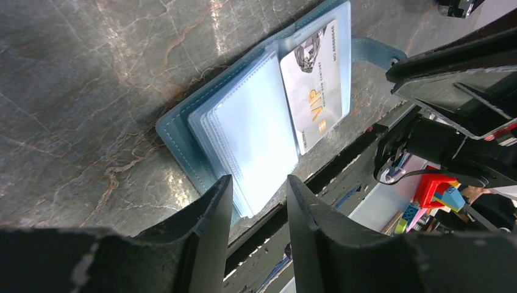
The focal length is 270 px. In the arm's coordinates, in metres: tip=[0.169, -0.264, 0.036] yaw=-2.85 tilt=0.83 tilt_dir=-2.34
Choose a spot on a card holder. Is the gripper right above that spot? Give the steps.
Card holder: at (183, 131)
Where the gripper would land: (242, 169)
Offset right in the image ≈ -0.029 m
Offset up in the image ≈ 0.032 m
Image right, in the arm's axes = (cos(yaw), sin(yaw)) = (cos(-2.85), sin(-2.85)) = (-0.958, -0.287)
Image up, in the arm's axes = (-sin(yaw), cos(yaw)) = (0.287, -0.958)
Move = offset right × image right + offset up × image up = -0.029 × (-0.958, -0.287) + 0.032 × (0.287, -0.958) = (0.037, -0.022) m
Goal = tip + move = (0.169, -0.264) + (0.037, -0.022) = (0.206, -0.286) m
Length of the move = √(0.037² + (-0.022)²) = 0.043 m
Lined up (within 0.02 m)? 0.043 ≥ 0.02, so no
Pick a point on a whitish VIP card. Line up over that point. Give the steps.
Whitish VIP card: at (316, 91)
Where the gripper would land: (242, 169)
Offset right in the image ≈ 0.071 m
Offset up in the image ≈ 0.033 m
Image right, in the arm's axes = (cos(yaw), sin(yaw)) = (cos(-2.85), sin(-2.85)) = (-0.958, -0.287)
Image up, in the arm's axes = (-sin(yaw), cos(yaw)) = (0.287, -0.958)
Move = offset right × image right + offset up × image up = 0.071 × (-0.958, -0.287) + 0.033 × (0.287, -0.958) = (-0.059, -0.052) m
Goal = tip + move = (0.169, -0.264) + (-0.059, -0.052) = (0.110, -0.316) m
Length of the move = √((-0.059)² + (-0.052)²) = 0.079 m
Lined up already (within 0.02 m)? 0.079 ≥ 0.02, so no
